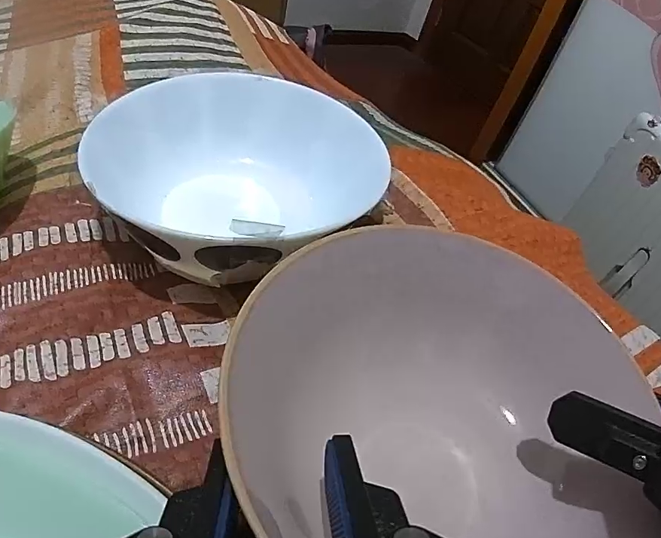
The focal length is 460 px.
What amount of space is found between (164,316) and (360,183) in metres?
0.11

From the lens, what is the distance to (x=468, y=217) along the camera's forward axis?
0.783ft

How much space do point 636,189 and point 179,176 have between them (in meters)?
0.78

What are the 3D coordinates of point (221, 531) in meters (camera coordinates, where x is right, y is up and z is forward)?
(-0.020, -0.049, 0.075)

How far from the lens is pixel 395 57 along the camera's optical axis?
2.13m

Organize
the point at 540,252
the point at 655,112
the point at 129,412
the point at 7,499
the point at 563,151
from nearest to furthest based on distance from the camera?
the point at 7,499
the point at 129,412
the point at 540,252
the point at 655,112
the point at 563,151

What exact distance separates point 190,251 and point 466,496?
139 mm

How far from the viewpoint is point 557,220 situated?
1231mm

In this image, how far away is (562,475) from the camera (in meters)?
0.15

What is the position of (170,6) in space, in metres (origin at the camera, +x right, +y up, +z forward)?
(-0.164, 0.294, 0.427)

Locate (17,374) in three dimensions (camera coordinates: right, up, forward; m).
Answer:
(-0.115, -0.035, 0.139)

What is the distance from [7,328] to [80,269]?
4.3 centimetres

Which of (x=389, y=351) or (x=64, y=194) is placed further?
(x=64, y=194)

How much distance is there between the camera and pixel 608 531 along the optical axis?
0.12 metres

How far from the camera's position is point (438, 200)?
243mm

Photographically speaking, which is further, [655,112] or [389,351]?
[655,112]

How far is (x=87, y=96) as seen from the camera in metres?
0.33

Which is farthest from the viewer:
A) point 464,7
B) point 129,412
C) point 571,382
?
point 464,7

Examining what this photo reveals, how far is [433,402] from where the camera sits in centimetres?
17.3

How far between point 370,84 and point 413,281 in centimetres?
182.7

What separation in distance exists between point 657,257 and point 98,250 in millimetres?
824

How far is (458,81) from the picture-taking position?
204.0 centimetres

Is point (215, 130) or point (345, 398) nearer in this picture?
point (345, 398)
